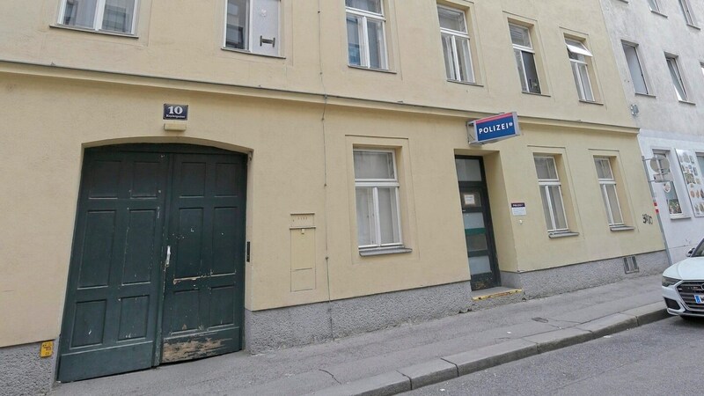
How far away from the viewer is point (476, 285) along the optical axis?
7.14 meters

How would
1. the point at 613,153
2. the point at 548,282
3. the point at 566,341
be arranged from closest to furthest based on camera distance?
the point at 566,341 < the point at 548,282 < the point at 613,153

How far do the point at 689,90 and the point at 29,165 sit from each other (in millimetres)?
18415

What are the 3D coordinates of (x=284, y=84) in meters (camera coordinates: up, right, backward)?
(1.96, -1.17, -5.60)

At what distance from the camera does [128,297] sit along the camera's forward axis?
14.8ft

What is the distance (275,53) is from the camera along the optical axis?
5820 millimetres

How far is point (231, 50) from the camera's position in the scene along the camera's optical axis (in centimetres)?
539

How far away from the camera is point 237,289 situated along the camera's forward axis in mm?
5113

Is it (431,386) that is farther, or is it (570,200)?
(570,200)

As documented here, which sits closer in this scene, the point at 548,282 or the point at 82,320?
the point at 82,320

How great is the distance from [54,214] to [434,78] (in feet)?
22.6

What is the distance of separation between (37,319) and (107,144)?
2.36 meters

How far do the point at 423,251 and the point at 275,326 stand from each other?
2.93 metres

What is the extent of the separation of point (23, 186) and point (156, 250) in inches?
66.3

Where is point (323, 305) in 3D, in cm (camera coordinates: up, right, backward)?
(-172, -46, -517)

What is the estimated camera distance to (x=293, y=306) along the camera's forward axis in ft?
16.4

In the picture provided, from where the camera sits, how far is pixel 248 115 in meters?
5.30

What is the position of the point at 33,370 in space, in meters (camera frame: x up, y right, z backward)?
(-2.01, -3.69, -3.75)

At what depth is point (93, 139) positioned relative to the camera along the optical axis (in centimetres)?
442

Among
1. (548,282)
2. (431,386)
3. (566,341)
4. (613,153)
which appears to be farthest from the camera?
(613,153)

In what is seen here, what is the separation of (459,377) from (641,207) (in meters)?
8.77

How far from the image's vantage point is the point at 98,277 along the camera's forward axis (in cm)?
441

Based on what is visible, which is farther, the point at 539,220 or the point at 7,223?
the point at 539,220
